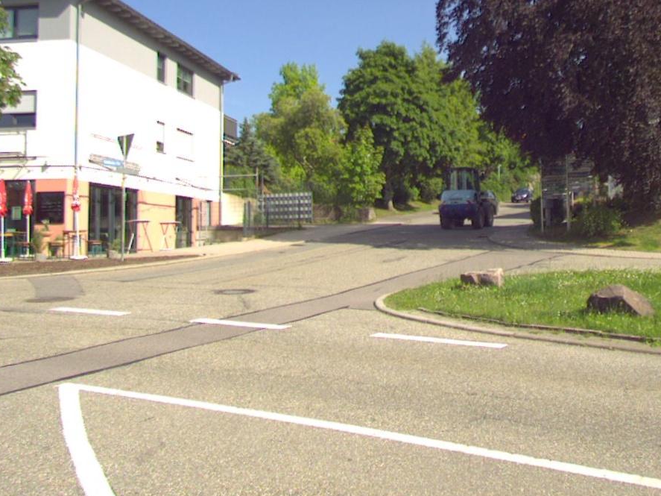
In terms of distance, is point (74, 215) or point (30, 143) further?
point (30, 143)

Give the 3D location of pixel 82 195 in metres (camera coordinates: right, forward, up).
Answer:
(-8.25, 25.79, 1.77)

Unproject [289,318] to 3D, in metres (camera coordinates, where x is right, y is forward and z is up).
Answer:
(-0.60, 11.53, -1.04)

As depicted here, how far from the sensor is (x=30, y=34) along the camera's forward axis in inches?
1009

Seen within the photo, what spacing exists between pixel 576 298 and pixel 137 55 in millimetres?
22685

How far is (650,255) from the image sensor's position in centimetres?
2086

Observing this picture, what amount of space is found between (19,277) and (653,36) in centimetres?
1801

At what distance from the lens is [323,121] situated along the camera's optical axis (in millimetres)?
44353

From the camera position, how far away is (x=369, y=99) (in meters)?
46.6

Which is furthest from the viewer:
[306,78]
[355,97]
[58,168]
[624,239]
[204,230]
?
[306,78]

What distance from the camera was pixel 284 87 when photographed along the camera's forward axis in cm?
7264

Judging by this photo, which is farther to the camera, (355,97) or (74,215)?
(355,97)

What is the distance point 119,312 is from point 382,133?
36.5 metres

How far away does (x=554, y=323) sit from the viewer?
9443 mm

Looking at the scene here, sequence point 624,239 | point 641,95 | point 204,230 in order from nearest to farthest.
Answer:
point 641,95, point 624,239, point 204,230

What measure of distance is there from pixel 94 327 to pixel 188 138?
24153 millimetres

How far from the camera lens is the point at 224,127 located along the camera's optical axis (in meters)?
38.3

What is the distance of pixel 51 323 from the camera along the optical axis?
1148cm

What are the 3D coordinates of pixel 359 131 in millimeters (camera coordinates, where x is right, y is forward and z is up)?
(1935, 47179, 7242)

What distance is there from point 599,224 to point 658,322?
1502 centimetres

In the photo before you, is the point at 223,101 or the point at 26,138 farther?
the point at 223,101

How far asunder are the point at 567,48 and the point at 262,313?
12531 mm

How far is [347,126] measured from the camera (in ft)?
158
